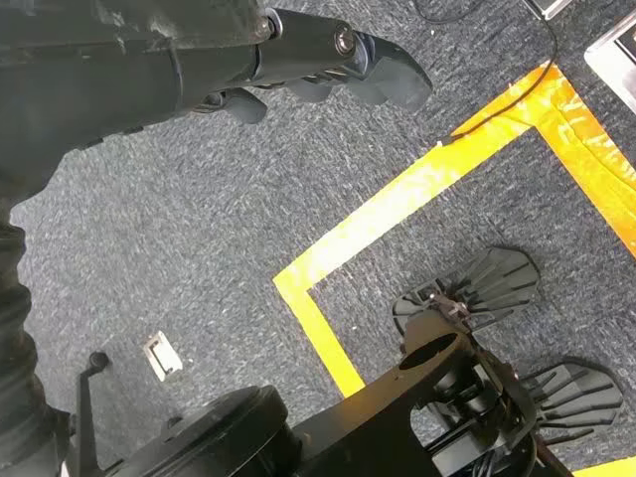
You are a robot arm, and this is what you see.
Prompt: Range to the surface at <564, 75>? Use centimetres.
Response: 53.1 centimetres

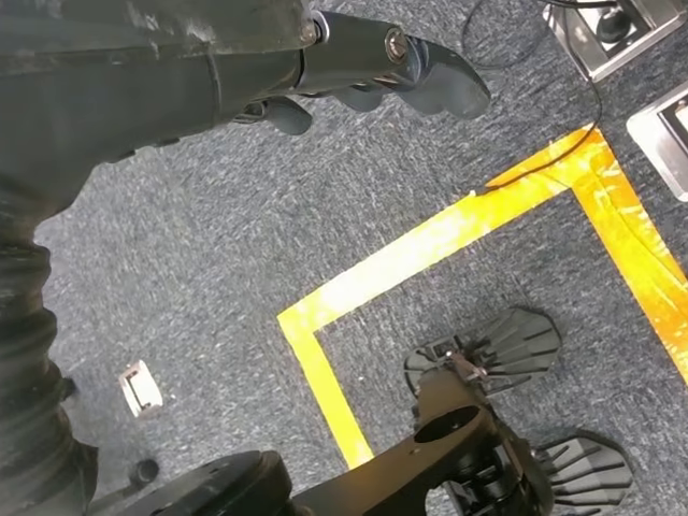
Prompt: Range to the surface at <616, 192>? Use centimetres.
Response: 54.4 centimetres

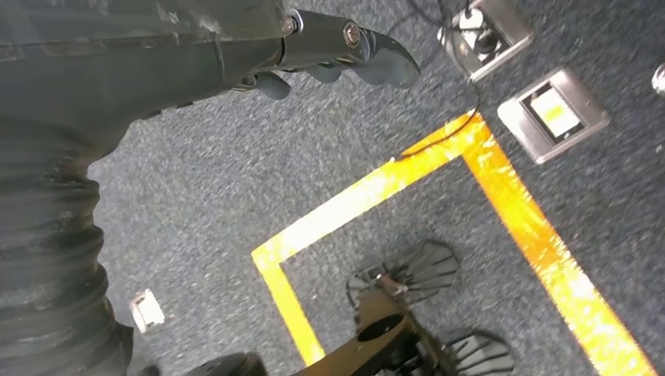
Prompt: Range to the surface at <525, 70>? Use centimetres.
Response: 56.3 centimetres

